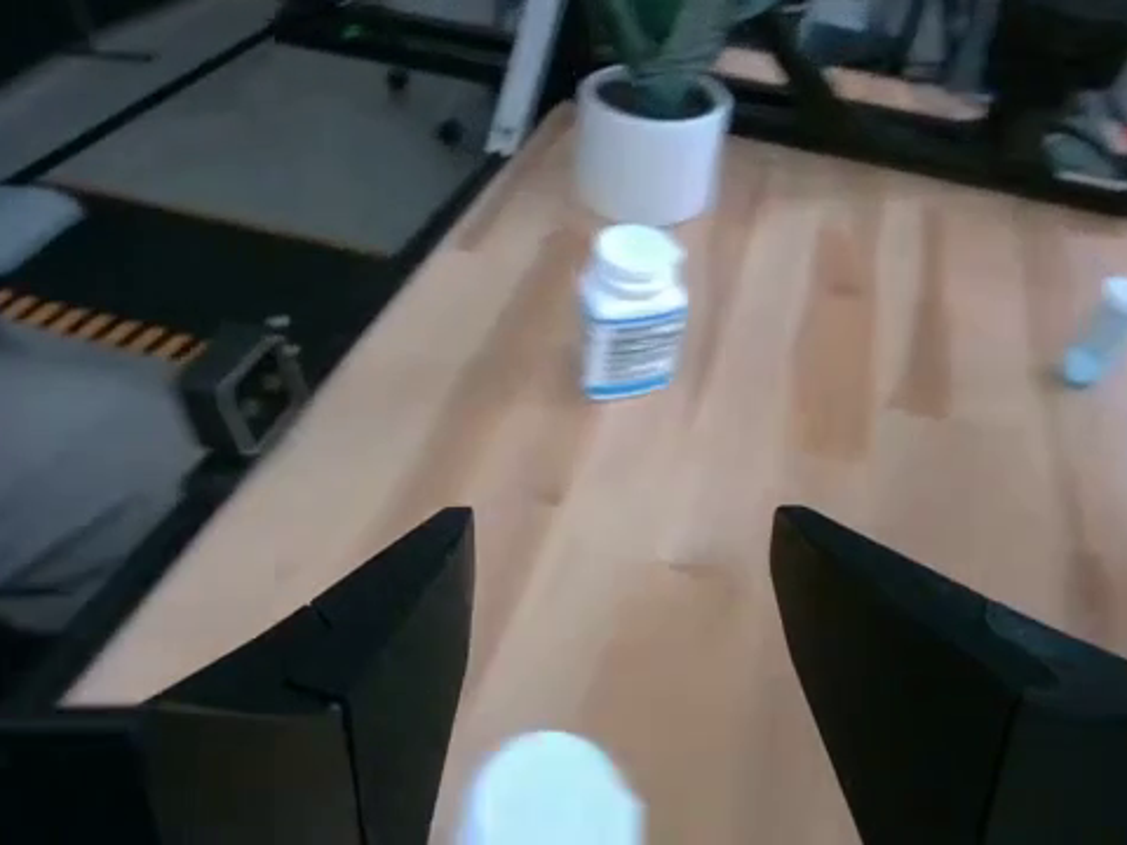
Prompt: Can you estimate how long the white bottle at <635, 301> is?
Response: About 9.0 centimetres.

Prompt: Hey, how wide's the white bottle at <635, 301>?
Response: About 5.1 centimetres.

